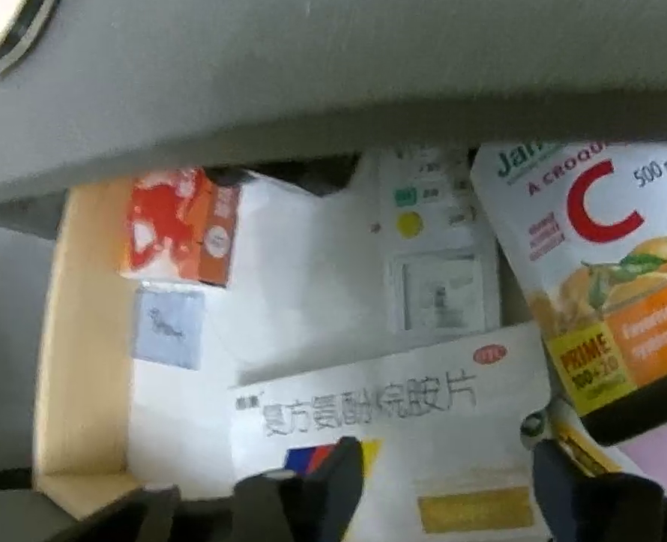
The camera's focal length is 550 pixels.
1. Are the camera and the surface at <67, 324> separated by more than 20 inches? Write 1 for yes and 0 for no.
0
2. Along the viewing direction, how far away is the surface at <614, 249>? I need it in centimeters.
12.3
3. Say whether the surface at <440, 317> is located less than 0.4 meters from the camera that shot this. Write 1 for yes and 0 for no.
1
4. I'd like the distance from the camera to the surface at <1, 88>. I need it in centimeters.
19.4
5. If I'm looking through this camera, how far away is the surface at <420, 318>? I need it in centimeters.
20.5
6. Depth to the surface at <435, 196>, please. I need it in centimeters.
20.4
